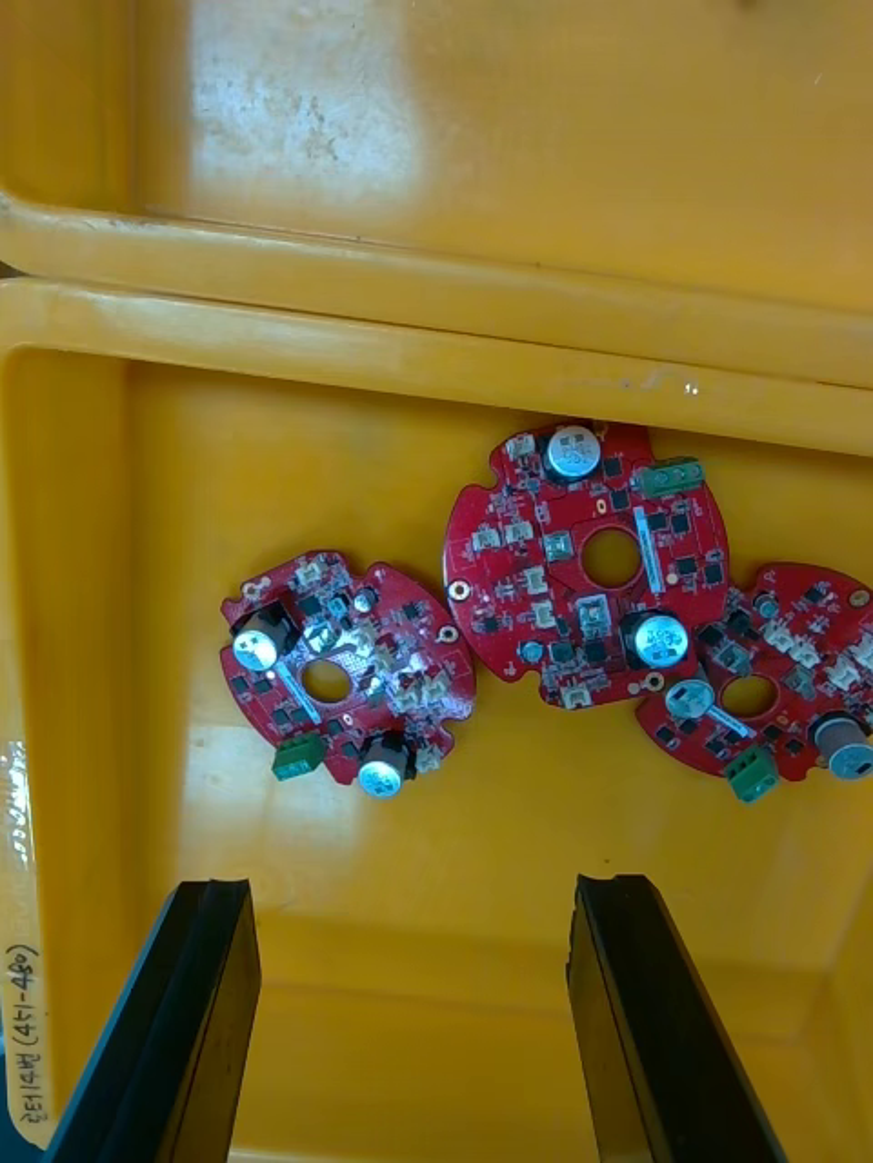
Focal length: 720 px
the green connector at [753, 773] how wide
1.9 cm

